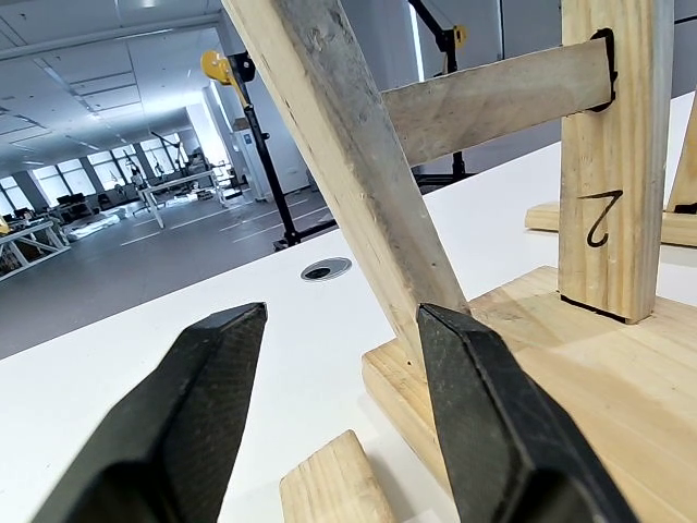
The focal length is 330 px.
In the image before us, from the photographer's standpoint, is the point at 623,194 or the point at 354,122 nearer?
the point at 354,122

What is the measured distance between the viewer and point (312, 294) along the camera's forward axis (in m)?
0.320

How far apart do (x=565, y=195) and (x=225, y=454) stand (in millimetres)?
173

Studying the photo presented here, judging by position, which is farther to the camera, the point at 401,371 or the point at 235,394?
the point at 401,371

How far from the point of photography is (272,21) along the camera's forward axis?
78 millimetres

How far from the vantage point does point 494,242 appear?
1.048 ft

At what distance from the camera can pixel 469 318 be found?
82mm

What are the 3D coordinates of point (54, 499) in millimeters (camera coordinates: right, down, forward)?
(-41, 30, 45)

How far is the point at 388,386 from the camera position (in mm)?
149

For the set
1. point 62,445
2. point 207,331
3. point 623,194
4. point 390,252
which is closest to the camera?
point 207,331

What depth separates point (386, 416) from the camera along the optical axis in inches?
6.54

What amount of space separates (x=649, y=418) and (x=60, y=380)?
0.398m

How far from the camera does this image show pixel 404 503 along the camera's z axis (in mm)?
131

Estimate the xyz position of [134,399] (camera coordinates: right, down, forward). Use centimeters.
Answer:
(-3.8, 2.0, 5.8)

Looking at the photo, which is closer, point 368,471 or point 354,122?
point 354,122

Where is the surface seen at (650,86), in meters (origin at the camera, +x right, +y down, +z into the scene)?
(0.113, -0.075, 0.122)

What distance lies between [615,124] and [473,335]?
0.418 feet

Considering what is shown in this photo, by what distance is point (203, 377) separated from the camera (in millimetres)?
62

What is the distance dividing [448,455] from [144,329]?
0.355 m

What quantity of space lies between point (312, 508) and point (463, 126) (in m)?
0.141

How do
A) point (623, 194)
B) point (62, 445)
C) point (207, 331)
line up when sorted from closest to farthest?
point (207, 331) < point (623, 194) < point (62, 445)

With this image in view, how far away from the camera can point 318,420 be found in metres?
0.180

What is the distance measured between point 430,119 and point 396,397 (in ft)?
0.356
